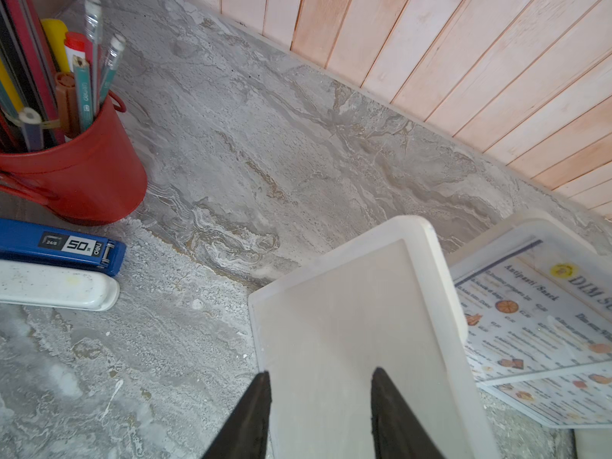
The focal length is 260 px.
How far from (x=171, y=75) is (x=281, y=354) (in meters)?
0.35

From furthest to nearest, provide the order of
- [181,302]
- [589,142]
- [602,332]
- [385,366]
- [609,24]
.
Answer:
[589,142]
[609,24]
[181,302]
[602,332]
[385,366]

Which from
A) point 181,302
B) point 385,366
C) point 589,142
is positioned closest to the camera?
point 385,366

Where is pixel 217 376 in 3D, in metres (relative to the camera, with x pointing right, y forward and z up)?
(-0.086, 0.256, -0.135)

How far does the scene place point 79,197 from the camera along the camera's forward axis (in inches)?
8.79

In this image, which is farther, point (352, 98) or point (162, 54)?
point (352, 98)

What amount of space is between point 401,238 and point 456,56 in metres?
0.41

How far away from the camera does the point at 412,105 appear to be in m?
0.46

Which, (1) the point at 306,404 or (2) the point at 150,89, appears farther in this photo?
(2) the point at 150,89

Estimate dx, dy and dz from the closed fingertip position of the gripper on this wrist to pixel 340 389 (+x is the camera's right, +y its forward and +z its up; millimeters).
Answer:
(15, 56, -37)

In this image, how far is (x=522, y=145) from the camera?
1.544 feet

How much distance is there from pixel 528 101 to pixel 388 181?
0.902 ft

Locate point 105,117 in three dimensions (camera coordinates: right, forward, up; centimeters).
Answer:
(-14.2, 19.4, 7.5)

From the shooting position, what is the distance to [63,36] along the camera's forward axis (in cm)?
18.1

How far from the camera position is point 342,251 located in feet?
0.51

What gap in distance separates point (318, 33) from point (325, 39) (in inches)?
0.51

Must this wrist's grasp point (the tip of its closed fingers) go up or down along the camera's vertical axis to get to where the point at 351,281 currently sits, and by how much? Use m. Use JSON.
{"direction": "up", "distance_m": 0.024}

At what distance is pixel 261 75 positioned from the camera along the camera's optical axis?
38.6 cm

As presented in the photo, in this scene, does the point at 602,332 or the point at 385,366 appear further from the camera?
the point at 602,332

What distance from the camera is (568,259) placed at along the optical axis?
147mm

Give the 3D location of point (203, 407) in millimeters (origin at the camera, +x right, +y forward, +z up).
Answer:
(-96, 245, -157)

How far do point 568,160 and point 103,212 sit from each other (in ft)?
2.43

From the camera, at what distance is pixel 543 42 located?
34.1 cm

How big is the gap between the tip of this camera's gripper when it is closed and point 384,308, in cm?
4.9

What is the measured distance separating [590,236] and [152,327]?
0.78 m

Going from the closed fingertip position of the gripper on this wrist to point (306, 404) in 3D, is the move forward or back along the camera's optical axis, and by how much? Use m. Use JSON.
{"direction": "forward", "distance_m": 0.082}

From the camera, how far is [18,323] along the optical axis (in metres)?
0.23
